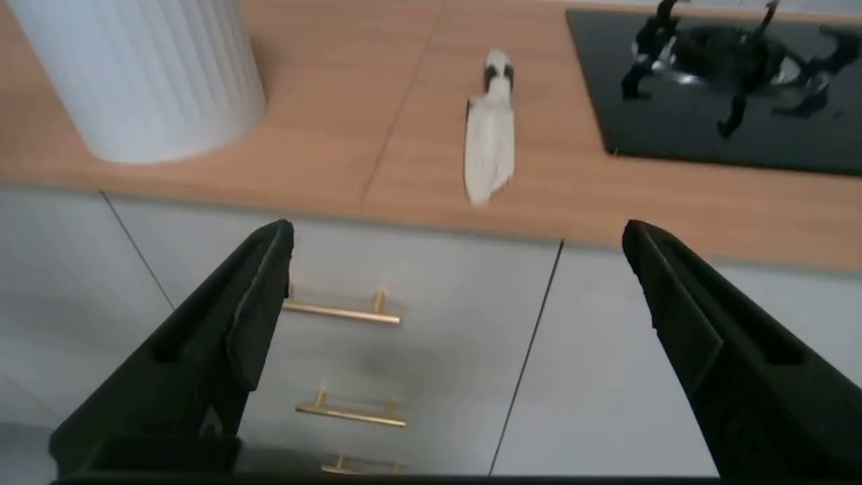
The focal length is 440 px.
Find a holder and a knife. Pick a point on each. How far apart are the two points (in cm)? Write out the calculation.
Holder: pixel (142, 68), depth ≈ 31.0 cm
Knife: pixel (490, 127), depth ≈ 38.0 cm
Offset across the image ≈ 25.9 cm
Depth offset = 38.0 - 31.0 = 7.0 cm
Straight-line distance = √(offset across the image² + depth offset²) = √(25.9² + 7.0²) = 26.8 cm
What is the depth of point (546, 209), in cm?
33.1
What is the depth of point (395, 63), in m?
0.502
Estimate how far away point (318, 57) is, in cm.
50.9
